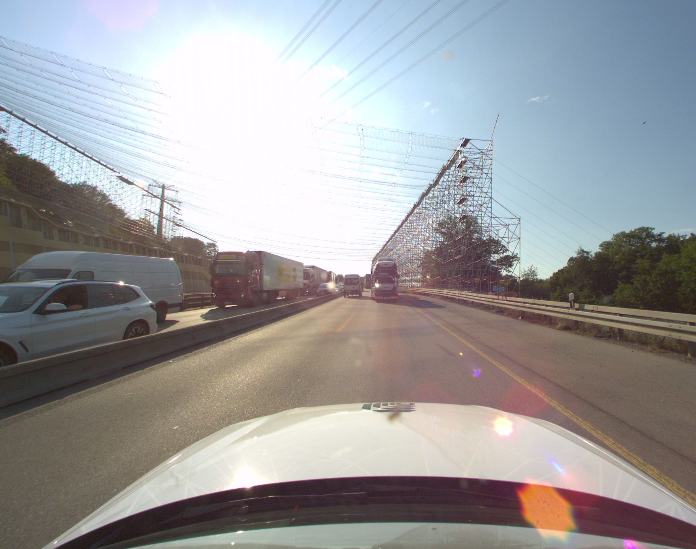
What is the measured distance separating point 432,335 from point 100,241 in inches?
3169

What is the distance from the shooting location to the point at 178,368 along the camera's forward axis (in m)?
6.48

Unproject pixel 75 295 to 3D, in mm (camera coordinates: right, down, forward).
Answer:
(-5403, 414, 7177)

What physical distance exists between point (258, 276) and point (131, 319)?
16.2 meters

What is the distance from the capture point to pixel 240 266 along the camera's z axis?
79.6 ft

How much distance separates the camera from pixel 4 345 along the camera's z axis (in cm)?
540

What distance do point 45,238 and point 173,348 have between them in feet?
227

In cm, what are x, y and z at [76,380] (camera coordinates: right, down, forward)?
(-417, 164, 555)

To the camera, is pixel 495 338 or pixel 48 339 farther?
pixel 495 338

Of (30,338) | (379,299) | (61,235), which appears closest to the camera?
(30,338)

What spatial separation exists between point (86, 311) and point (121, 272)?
6332 millimetres

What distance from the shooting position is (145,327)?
27.2ft

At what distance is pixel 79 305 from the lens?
6.55 m

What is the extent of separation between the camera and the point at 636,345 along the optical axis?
7.08 m

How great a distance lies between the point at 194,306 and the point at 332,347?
63.1ft

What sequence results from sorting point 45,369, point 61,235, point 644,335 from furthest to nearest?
1. point 61,235
2. point 644,335
3. point 45,369

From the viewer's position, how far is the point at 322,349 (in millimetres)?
7857

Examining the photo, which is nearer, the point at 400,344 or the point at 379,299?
the point at 400,344

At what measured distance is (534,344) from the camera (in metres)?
7.66

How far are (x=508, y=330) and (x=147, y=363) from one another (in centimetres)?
983

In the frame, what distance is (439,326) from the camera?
11540 millimetres

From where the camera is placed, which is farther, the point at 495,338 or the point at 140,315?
the point at 495,338

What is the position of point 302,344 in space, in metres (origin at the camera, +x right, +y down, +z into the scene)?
(-1.12, 1.79, 8.57)
